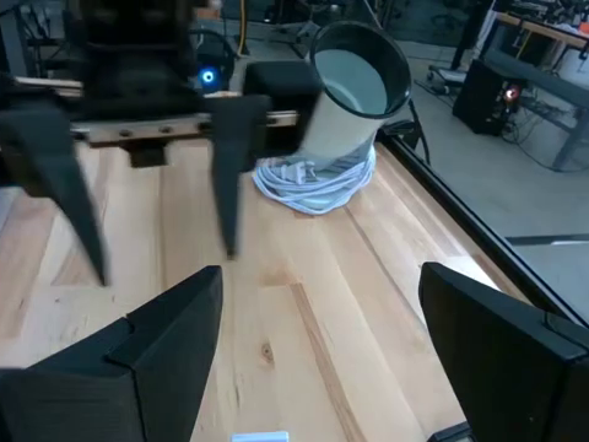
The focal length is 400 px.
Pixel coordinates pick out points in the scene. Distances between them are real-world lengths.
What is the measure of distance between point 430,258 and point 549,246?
6.815ft

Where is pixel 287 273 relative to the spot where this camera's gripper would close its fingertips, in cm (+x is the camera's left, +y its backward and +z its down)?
(1.7, -26.7, 3.1)

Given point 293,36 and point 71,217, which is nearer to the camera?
point 71,217

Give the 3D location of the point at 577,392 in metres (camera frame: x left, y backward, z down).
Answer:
(-0.040, -0.057, 0.025)

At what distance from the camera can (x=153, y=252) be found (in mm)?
369

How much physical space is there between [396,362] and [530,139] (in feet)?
11.549

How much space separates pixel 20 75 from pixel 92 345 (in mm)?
1656

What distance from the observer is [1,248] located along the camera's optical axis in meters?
0.340

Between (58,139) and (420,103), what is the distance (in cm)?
387.9

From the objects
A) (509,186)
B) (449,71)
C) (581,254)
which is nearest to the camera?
(581,254)

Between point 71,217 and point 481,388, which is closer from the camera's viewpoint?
point 481,388

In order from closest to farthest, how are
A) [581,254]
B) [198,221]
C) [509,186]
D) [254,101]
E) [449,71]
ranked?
1. [254,101]
2. [198,221]
3. [581,254]
4. [509,186]
5. [449,71]

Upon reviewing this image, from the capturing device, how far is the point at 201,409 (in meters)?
0.262

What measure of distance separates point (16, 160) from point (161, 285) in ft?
0.610

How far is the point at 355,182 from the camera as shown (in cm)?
47.3

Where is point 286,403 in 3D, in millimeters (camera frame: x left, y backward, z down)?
(6, -275, 125)

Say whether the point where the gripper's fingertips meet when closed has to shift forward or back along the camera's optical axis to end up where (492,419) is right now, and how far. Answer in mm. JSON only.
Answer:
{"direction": "back", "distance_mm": 32}

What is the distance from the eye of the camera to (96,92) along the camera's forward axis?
0.188m

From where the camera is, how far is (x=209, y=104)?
0.203 m

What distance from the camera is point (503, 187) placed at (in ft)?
8.467

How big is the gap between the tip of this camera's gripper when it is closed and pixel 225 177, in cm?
10.1

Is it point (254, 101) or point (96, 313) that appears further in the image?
point (96, 313)

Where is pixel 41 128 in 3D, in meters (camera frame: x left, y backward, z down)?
(0.105, -0.164, -0.038)

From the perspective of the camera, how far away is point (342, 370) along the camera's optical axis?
303 millimetres

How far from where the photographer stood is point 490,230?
1.539 ft

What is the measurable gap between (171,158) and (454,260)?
14.15 inches

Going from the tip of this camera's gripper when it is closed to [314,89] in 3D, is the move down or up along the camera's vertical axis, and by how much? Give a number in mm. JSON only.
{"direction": "up", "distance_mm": 88}
